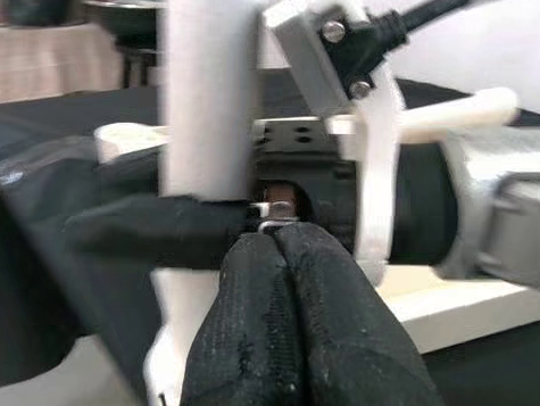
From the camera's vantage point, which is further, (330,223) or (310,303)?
(330,223)

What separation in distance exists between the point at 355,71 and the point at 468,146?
0.177ft

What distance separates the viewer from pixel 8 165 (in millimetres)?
448

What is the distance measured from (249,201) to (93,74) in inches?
44.30

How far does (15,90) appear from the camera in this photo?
1.030 metres

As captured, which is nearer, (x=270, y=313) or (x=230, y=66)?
(x=270, y=313)

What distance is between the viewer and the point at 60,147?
1.514 ft

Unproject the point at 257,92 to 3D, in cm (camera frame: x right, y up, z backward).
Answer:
(-0.4, 3.9, -16.4)

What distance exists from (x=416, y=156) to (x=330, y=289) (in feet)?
0.371

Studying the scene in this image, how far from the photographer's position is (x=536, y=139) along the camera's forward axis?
165 millimetres

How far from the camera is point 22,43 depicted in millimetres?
1010

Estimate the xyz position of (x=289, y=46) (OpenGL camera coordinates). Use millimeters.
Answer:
(6, 47, -138)

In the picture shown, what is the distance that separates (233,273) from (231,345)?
0.048ft

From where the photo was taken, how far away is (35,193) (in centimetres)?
40.1

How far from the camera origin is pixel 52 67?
3.506 feet

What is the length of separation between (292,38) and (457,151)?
0.073 m

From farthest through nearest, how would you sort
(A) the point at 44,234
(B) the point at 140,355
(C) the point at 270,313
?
(A) the point at 44,234, (B) the point at 140,355, (C) the point at 270,313

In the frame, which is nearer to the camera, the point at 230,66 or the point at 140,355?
the point at 230,66

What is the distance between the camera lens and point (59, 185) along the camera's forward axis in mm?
405

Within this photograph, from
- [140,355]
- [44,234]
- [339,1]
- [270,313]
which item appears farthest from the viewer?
[44,234]

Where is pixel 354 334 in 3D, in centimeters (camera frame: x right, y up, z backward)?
(1.1, -1.8, -6.2)

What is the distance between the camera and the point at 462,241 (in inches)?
6.36
